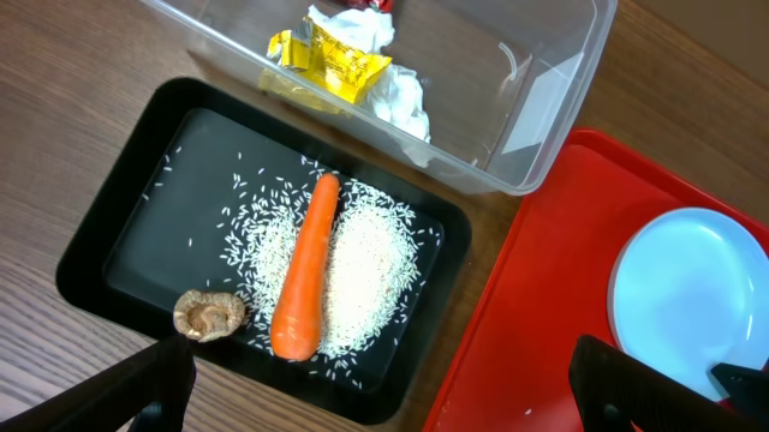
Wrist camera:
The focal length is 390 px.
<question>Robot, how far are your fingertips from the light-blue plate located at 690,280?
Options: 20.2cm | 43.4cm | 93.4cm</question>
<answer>43.4cm</answer>
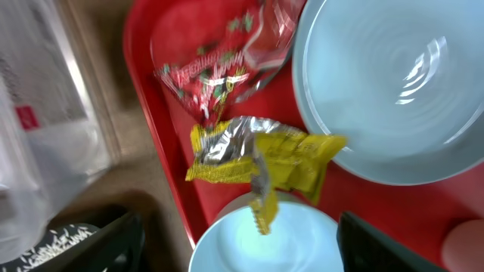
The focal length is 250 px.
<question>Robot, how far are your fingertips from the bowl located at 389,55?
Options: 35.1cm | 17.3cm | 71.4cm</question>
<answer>17.3cm</answer>
